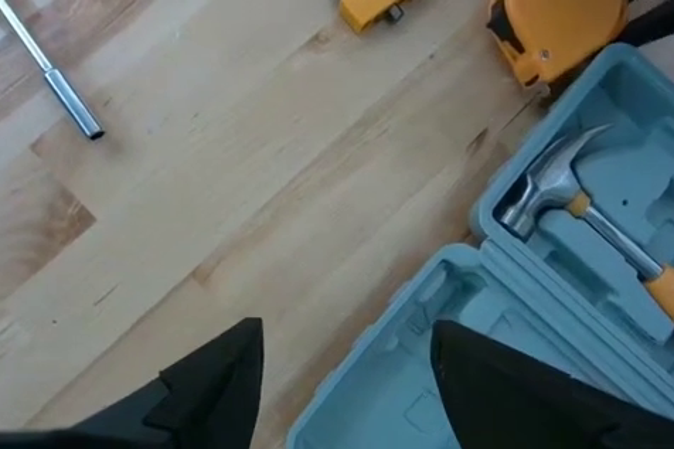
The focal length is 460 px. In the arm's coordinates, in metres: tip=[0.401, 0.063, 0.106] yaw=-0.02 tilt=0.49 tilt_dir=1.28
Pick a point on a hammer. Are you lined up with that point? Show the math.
Hammer: pixel (623, 241)
Going straight down, the gripper lands at: (306, 327)
Error right in the picture ~ 0.149 m
Error up in the picture ~ 0.040 m
Picture right, in the arm's axes = (cos(yaw), sin(yaw)) = (cos(-0.02), sin(-0.02)) = (1.000, -0.020)
Picture up, in the arm's axes = (-sin(yaw), cos(yaw)) = (0.020, 1.000)
Move = error right * picture right + error up * picture up = 0.149 * (1.000, -0.020) + 0.040 * (0.020, 1.000) = (0.150, 0.037) m
Target = tip + move = (0.401, 0.063) + (0.150, 0.037) = (0.551, 0.100) m
Distance to move = sqrt(0.150**2 + 0.037**2) = 0.154 m
Lined up (within 0.02 m)? 0.154 >= 0.02, so no
